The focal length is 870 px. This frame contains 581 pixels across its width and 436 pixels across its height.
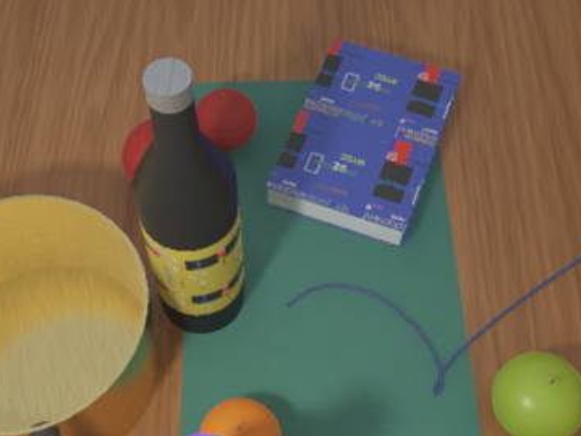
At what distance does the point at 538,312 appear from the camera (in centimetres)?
78.3

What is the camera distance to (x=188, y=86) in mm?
525

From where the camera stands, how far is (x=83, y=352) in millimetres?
751

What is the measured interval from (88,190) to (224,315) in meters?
0.202

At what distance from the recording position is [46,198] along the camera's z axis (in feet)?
2.299

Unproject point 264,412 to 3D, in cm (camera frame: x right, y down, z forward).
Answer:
(-2.1, 15.2, 67.7)

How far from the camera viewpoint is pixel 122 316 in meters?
0.769

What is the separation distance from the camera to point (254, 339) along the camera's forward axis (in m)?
0.763

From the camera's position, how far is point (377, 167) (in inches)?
32.43

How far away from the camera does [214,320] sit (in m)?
0.746

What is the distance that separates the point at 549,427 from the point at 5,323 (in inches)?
18.31

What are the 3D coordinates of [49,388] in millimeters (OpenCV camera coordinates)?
(-206, 145, 733)

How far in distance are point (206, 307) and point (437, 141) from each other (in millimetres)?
286

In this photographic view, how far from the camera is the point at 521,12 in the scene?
971 millimetres

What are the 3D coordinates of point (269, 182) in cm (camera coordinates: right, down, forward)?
(-2.0, -3.3, 81.3)
